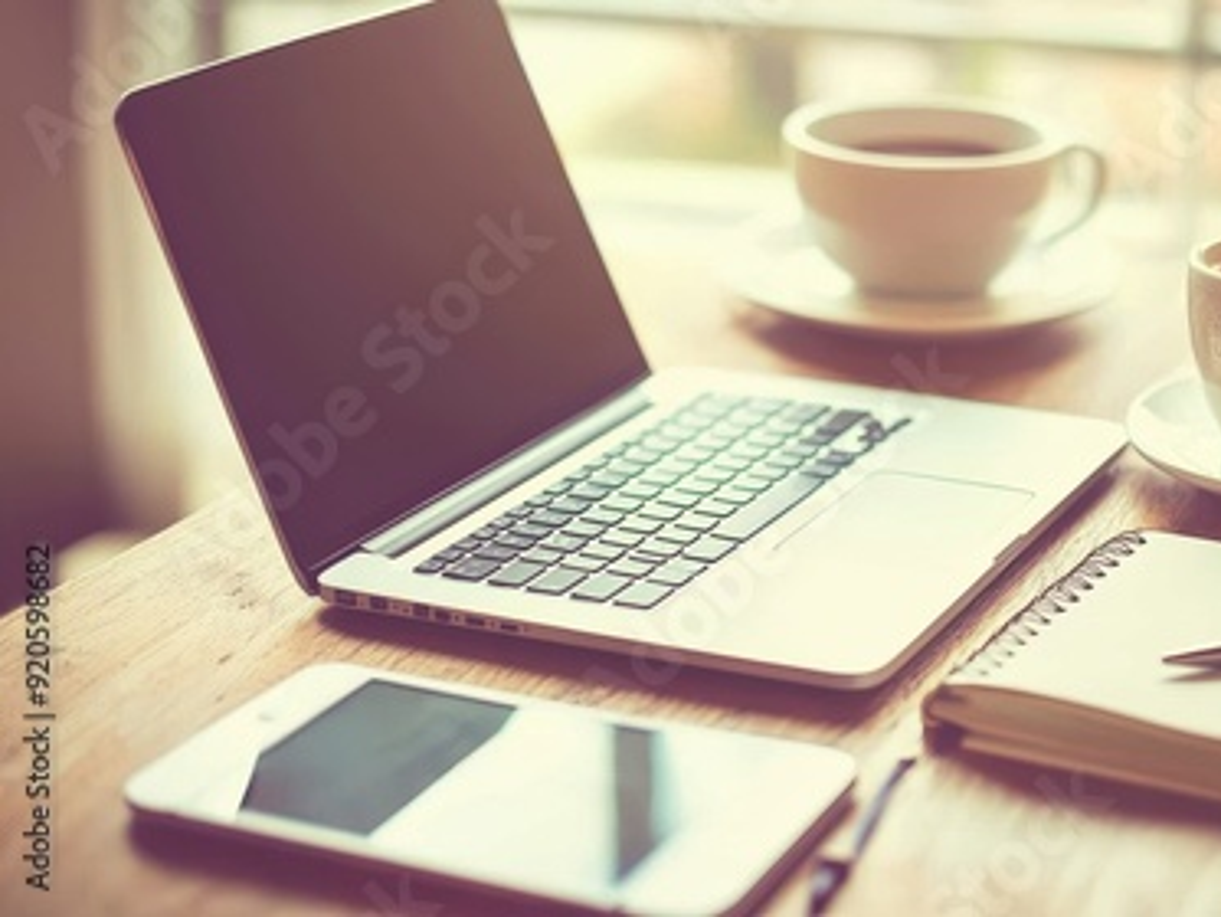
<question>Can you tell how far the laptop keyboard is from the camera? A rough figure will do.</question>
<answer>It's about 4 ft away.</answer>
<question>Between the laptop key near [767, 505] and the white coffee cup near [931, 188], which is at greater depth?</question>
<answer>Looks like the white coffee cup.</answer>
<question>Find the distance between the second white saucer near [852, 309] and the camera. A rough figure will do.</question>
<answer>I'd say 5 ft.</answer>
